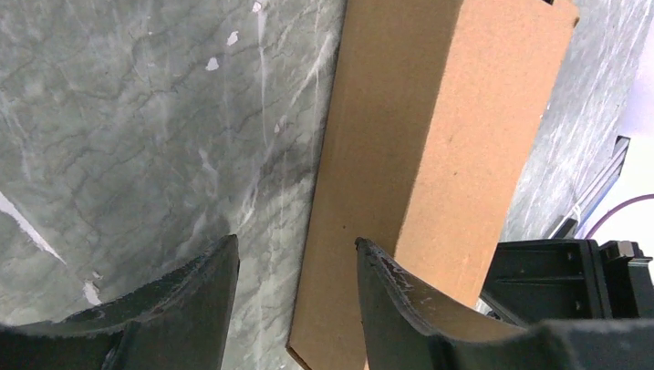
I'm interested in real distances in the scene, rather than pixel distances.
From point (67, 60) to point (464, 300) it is twenty centimetres.
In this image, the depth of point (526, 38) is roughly fifteen centimetres.
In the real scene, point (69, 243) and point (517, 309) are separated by twenty-four centimetres, point to point.
